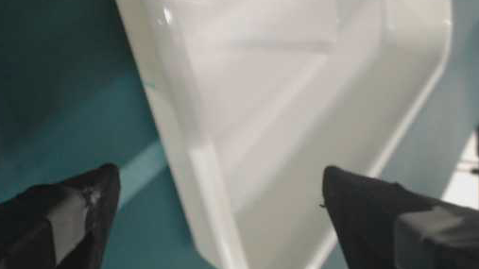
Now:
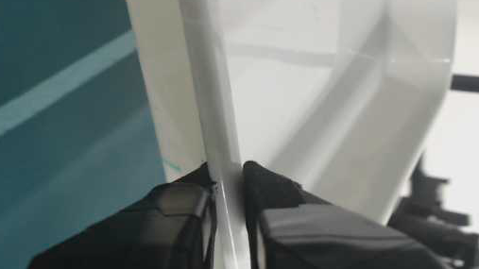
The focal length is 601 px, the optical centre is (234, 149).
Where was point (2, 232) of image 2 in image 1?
hidden
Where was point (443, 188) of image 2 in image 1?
out of view
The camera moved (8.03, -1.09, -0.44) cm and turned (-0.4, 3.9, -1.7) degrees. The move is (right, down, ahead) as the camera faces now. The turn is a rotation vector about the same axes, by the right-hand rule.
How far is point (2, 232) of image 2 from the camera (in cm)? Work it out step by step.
In image 1: hidden, so can't triangulate
Estimated depth ≈ 29.0 cm
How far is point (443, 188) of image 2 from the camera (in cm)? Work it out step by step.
In image 1: out of view, so can't triangulate
Estimated depth ≈ 94.3 cm
